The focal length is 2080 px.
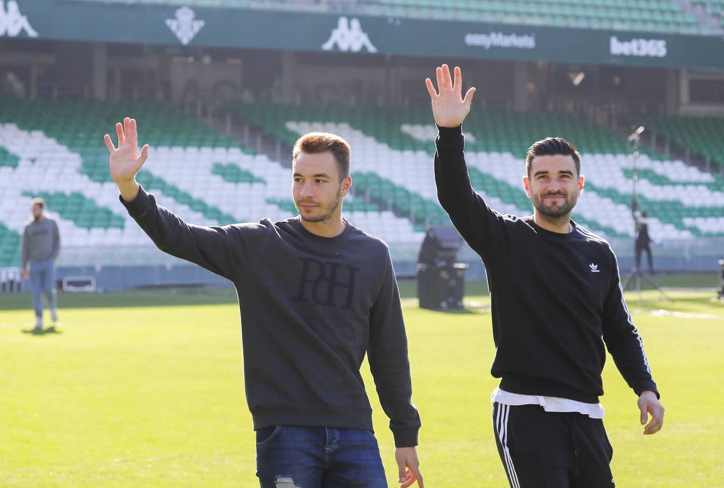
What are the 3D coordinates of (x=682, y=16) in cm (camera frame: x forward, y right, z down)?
(7569, 1168, -828)

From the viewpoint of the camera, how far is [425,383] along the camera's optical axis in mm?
20766

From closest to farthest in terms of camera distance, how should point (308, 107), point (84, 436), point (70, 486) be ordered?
point (70, 486)
point (84, 436)
point (308, 107)

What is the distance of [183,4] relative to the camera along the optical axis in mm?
62875

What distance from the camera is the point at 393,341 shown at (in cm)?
789

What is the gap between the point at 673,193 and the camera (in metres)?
69.2

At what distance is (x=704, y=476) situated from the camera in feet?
43.3

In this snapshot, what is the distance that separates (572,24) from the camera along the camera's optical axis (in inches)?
2835

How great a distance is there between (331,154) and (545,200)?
118 centimetres

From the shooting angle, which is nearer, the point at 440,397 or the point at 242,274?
the point at 242,274

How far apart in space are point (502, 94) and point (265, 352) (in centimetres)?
7253

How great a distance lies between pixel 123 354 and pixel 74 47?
47150 millimetres

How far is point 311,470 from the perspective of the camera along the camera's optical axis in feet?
23.4

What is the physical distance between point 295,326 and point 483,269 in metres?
49.3

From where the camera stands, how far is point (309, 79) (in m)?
76.5

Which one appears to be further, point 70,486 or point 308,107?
point 308,107

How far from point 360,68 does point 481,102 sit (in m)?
5.07

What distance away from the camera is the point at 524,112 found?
77.4 meters

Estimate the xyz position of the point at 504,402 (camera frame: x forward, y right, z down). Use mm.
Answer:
(8289, 570, 630)

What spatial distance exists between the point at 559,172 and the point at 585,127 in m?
69.6

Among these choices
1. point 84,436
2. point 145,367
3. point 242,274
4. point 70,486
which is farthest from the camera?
point 145,367

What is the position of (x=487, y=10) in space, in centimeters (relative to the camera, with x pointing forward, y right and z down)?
(7194, 435, -809)

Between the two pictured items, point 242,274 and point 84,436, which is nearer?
point 242,274
